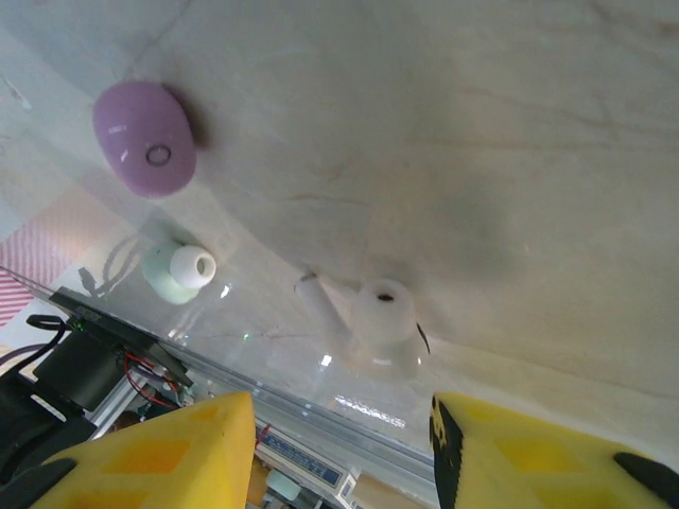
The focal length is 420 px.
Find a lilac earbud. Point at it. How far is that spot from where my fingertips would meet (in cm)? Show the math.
Where the fingertips would meet: at (341, 413), depth ~ 9.3 cm
Lilac earbud: at (142, 132), depth ~ 6.8 cm
Forward = object depth - fingertip depth = 6.8 - 9.3 = -2.5 cm
Right of the fingertips ~ -3.3 cm
Down from the fingertips ~ -5.5 cm
Distance = sqrt(forward**2 + right**2 + down**2) = sqrt((-2.5)**2 + (-3.3)**2 + (-5.5)**2) = 6.9 cm
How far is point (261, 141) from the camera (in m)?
0.07
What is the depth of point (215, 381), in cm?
31.8
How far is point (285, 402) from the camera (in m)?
0.24
